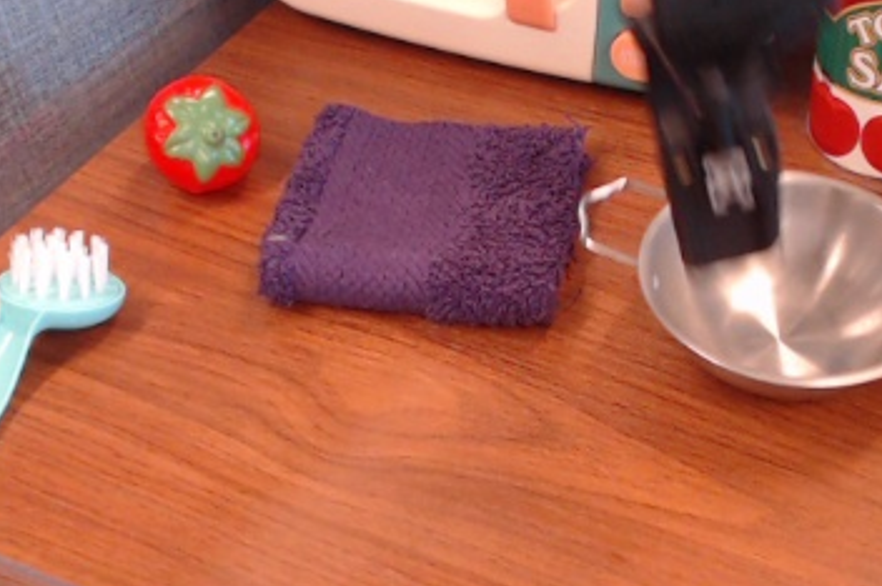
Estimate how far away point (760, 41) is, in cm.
37.6
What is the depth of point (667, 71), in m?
0.439
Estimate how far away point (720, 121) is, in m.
0.367
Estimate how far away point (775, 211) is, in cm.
39.3
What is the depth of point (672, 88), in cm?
44.2
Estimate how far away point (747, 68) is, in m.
0.367
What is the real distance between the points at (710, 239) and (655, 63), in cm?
6.4
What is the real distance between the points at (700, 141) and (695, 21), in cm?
3.3
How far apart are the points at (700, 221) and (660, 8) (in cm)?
5.6
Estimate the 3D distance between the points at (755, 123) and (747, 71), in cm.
1.4
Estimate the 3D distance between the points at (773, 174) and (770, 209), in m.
0.011
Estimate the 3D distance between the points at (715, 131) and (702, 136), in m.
0.009
